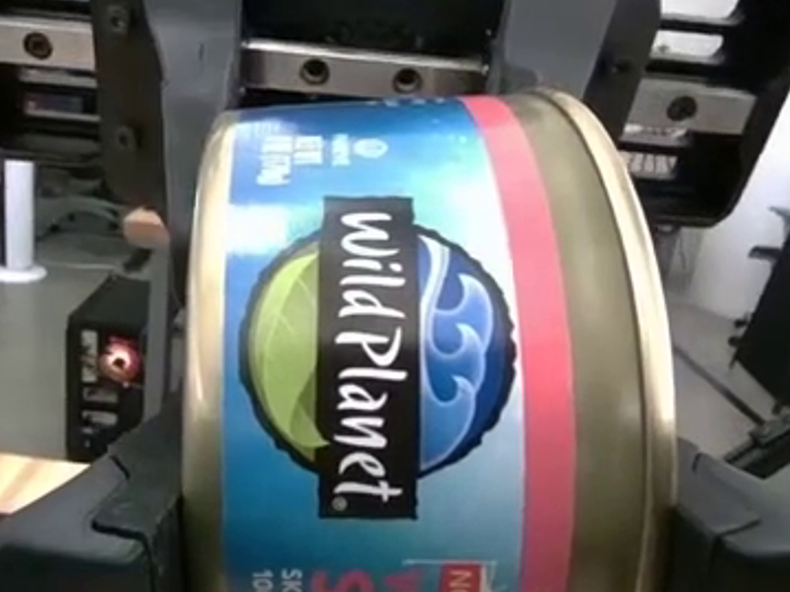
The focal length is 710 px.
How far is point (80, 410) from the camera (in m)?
2.160
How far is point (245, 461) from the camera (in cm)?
7.2
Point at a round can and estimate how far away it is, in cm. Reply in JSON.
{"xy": [430, 443], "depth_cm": 7.2}
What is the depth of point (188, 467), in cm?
6.7
